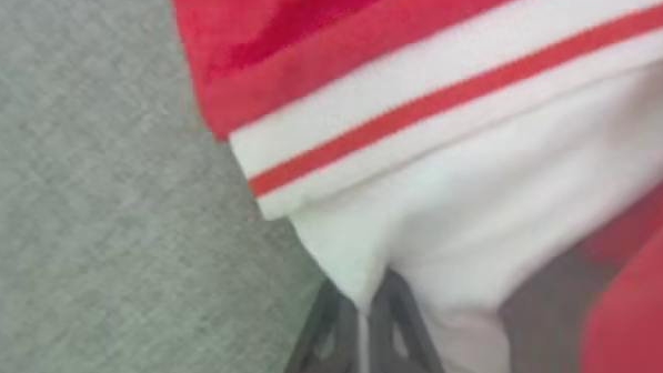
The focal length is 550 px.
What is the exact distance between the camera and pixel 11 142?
11.1 cm

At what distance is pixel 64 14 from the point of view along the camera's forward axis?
11.5 cm

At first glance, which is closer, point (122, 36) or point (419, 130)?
point (419, 130)

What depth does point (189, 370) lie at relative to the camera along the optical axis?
101mm

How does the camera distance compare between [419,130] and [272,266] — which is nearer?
[419,130]

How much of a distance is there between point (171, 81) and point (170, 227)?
0.028m

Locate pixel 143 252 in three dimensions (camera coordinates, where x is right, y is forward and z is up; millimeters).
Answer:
(-35, 105, -13)

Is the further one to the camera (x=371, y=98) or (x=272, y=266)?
(x=272, y=266)

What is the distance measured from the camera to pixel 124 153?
0.109m

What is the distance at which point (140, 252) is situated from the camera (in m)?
0.105

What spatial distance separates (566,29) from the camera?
76mm

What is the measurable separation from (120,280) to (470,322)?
6.5 centimetres

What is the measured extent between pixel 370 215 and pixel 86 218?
5.6 cm

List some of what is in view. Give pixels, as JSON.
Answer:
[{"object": "white sleeve", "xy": [523, 200]}]

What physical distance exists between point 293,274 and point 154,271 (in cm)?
2.6

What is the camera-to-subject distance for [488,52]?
0.076m

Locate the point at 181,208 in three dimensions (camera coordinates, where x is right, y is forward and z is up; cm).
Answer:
(-2.8, 10.6, -0.4)

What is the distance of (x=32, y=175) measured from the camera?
0.110 m
